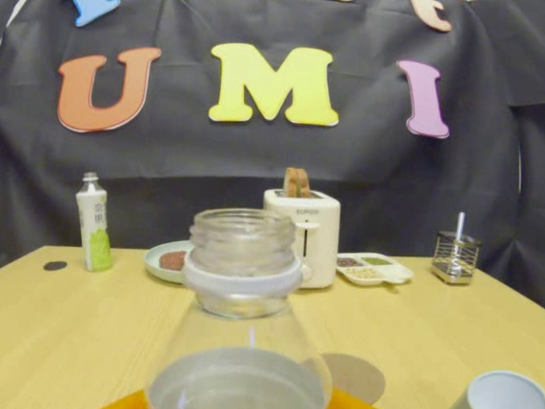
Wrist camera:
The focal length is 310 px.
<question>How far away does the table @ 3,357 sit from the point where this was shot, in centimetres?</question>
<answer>About 19.4 centimetres from the camera.</answer>
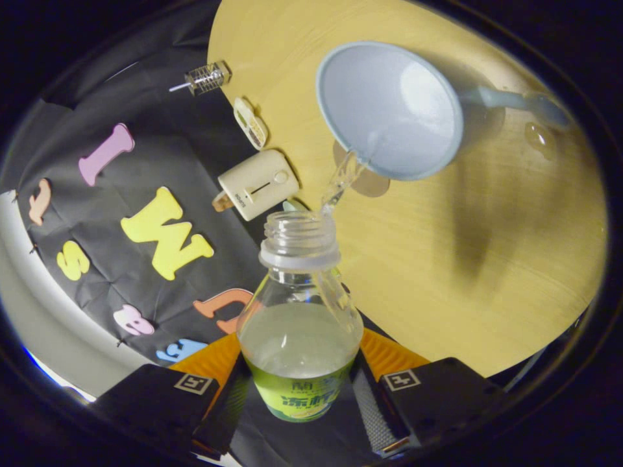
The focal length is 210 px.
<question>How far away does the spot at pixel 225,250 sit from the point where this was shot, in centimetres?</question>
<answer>About 78.6 centimetres from the camera.</answer>
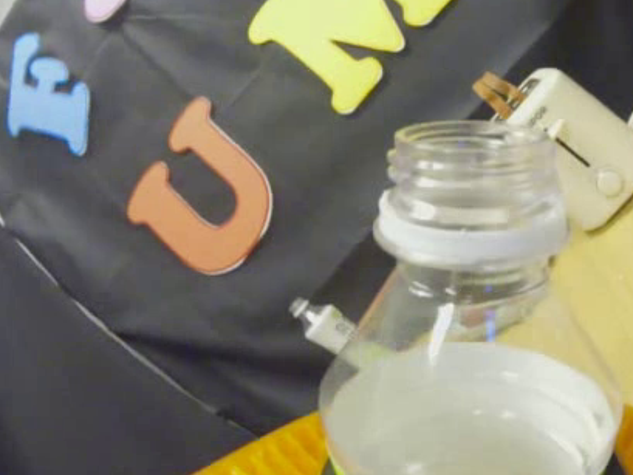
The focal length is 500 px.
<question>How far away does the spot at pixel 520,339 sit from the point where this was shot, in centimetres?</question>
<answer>About 8.4 centimetres from the camera.</answer>
